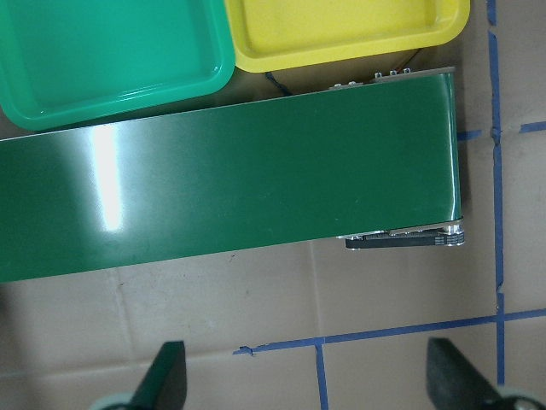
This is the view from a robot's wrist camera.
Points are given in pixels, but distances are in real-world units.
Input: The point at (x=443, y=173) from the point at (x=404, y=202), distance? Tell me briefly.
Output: 0.047 metres
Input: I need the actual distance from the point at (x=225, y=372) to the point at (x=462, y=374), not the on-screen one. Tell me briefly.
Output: Roughly 0.460 metres.
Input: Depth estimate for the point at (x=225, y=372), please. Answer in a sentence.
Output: Its depth is about 0.525 metres.
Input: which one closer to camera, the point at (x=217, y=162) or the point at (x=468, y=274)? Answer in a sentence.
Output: The point at (x=217, y=162) is closest.
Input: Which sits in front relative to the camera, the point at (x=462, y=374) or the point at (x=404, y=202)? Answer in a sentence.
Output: The nearer one is the point at (x=462, y=374).
